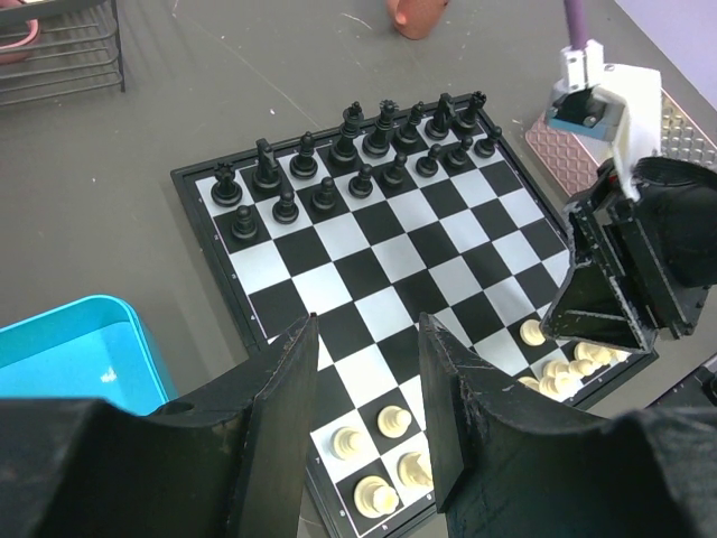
Input: what's the side-to-side gap from the fingers to the blue plastic tray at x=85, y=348
Output: Left 19.4 cm
Input: Sideways move to line up with the board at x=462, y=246, please.
Output: Right 8.3 cm
Input: Give the depth of the board relative to the camera.
Output: ~38.2 cm
Input: In this picture, how far from the camera is the blue plastic tray?
Output: ~29.9 cm
